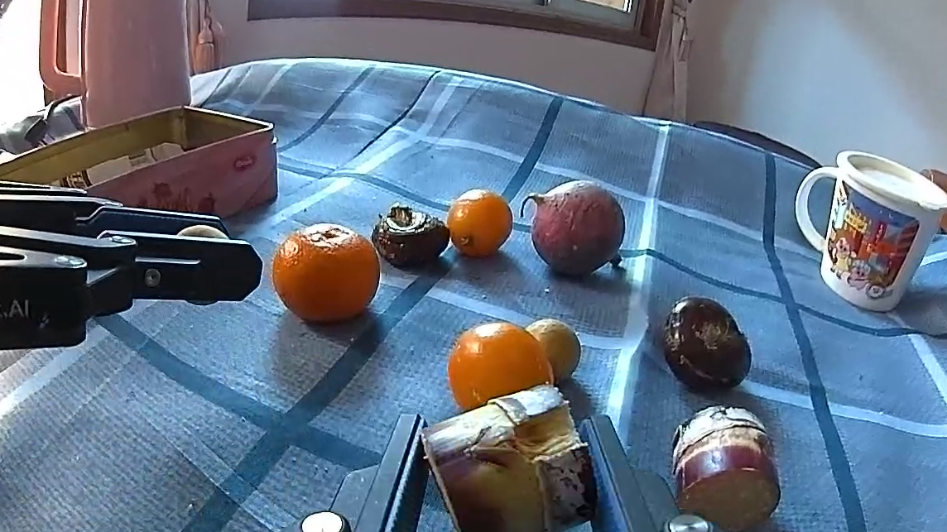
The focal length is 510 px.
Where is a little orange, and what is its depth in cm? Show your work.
Position in the image: (326, 266)
Opposite edges: (325, 223), (325, 322)
Size in the image = 322 - 223 = 99 px
True size ≈ 4.2 cm
Distance = focal length × true size / size in the image = 510 × 4.2 / 99 = 21.6 cm
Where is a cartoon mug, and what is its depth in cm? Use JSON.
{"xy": [887, 210], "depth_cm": 26.2}
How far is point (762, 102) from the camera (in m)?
2.12
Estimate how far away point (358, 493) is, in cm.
8.5
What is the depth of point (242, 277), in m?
0.14
